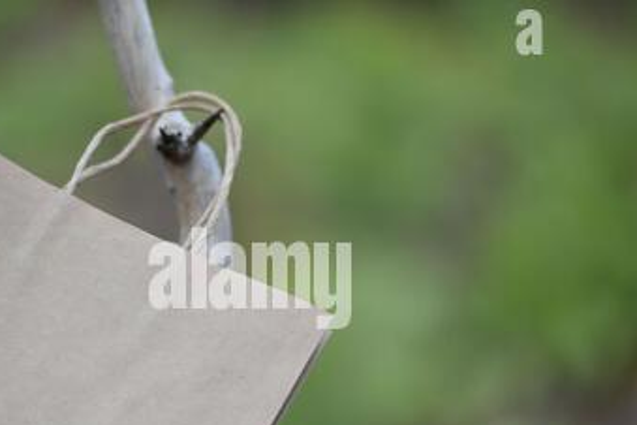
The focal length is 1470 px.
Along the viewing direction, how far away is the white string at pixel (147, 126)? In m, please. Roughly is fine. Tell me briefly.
The distance from the camera to the white string at pixel (147, 126) is 0.76 m.
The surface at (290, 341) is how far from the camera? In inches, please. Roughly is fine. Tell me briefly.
Along the camera's viewing axis, the surface at (290, 341) is 27 in out.
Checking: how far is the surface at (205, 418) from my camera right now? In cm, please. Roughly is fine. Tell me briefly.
The camera sees the surface at (205, 418) at a depth of 67 cm.
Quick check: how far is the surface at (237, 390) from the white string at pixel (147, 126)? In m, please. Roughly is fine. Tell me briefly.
From the surface at (237, 390) to the white string at pixel (147, 126) it is 0.16 m.
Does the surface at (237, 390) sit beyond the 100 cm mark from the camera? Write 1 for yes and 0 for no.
0
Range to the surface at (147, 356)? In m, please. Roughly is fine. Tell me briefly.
From where the picture was taken, the surface at (147, 356) is about 0.68 m away.
